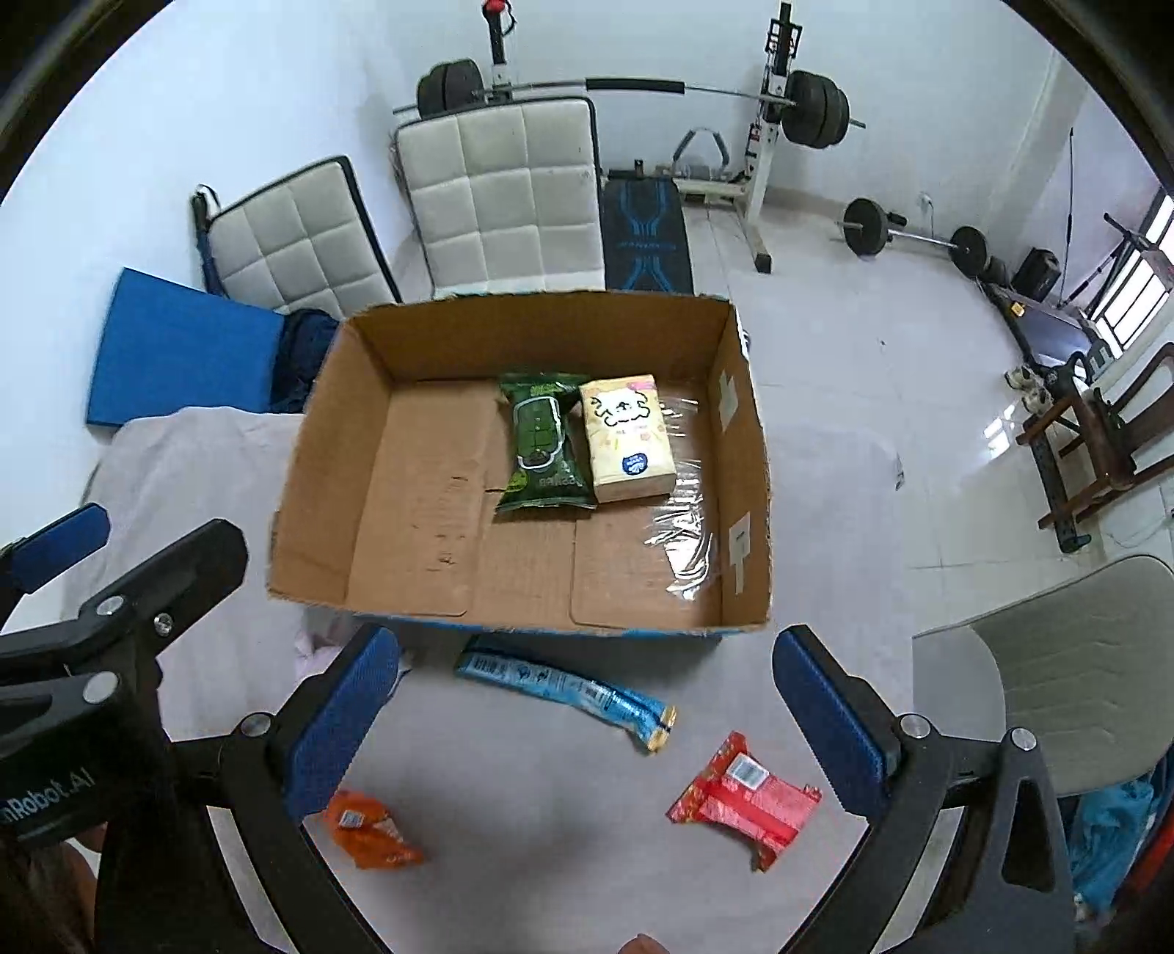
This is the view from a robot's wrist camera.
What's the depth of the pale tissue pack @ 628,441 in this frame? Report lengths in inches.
About 13.2 inches from the camera.

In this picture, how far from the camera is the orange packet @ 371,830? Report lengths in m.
About 0.249 meters from the camera.

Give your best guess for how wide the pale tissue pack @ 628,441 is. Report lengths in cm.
Roughly 6.1 centimeters.

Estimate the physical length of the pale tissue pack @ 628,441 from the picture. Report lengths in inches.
About 3.8 inches, I think.

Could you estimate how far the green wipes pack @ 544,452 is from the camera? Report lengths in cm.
About 34.7 centimeters.

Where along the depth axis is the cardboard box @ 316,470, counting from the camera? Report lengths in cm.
Somewhere near 31.1 centimeters.

